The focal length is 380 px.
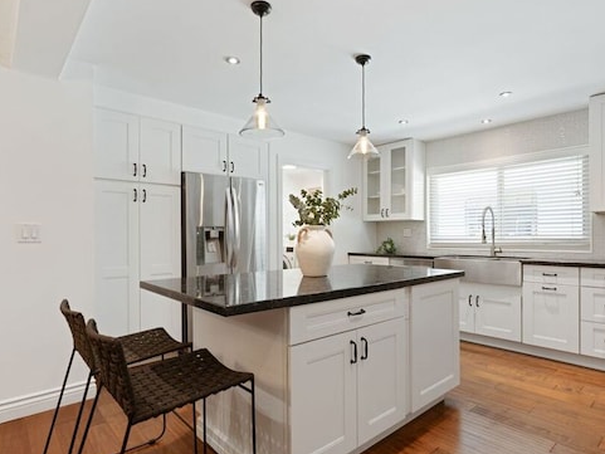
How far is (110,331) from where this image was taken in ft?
10.8

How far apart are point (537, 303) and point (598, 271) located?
564 mm

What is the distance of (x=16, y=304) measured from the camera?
254 centimetres

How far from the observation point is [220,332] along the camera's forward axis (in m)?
2.01

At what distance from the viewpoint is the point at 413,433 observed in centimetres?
220

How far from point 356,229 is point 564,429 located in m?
3.50

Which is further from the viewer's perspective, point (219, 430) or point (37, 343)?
point (37, 343)

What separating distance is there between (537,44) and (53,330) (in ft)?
12.3

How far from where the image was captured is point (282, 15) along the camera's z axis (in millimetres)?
2206

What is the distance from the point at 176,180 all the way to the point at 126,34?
1.48 m

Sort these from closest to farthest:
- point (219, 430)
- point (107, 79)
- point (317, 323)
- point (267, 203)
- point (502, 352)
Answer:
1. point (317, 323)
2. point (219, 430)
3. point (107, 79)
4. point (502, 352)
5. point (267, 203)

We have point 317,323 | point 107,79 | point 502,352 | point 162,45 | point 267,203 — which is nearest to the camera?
point 317,323

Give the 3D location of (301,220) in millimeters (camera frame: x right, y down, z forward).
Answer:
(-5, -38, 2347)

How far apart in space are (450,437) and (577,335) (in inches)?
75.3

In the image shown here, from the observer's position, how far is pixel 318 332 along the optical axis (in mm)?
1709

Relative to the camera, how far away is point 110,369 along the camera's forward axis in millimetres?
1303

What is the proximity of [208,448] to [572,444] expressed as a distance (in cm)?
198

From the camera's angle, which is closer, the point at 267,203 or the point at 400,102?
the point at 400,102

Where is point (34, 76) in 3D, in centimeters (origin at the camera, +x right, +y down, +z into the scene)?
(-178, -100, 263)

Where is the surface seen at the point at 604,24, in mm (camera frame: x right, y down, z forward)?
(1789, -1198, 2239)

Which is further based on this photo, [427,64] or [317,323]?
[427,64]

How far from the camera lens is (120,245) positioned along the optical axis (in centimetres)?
336

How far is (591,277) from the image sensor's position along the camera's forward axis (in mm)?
3186
